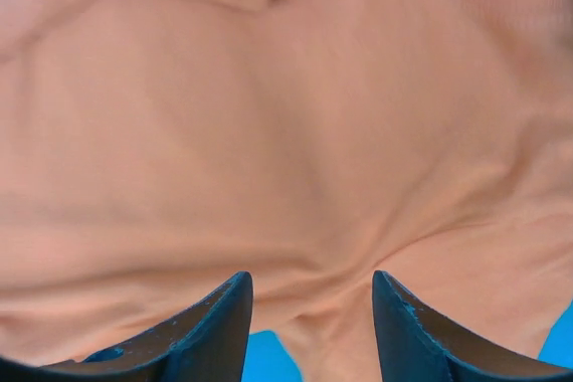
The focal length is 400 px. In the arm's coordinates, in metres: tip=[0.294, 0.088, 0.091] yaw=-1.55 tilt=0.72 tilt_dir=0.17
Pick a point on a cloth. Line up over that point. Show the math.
Cloth: at (312, 136)
Going straight down, the gripper lands at: (329, 239)
Gap right in the picture ≈ -0.011 m
Gap up in the picture ≈ 0.056 m
Picture right, in the arm's axes = (cos(yaw), sin(yaw)) = (cos(-1.55), sin(-1.55)) = (0.021, -1.000)
Picture up, in the arm's axes = (-sin(yaw), cos(yaw)) = (1.000, 0.021)
Move = gap right × picture right + gap up × picture up = -0.011 × (0.021, -1.000) + 0.056 × (1.000, 0.021) = (0.056, 0.012) m
Goal = tip + move = (0.294, 0.088) + (0.056, 0.012) = (0.350, 0.100) m
Distance to move = √(0.056² + 0.012²) = 0.057 m
Lined up before moving (within 0.02 m)? 0.057 ≥ 0.02, so no
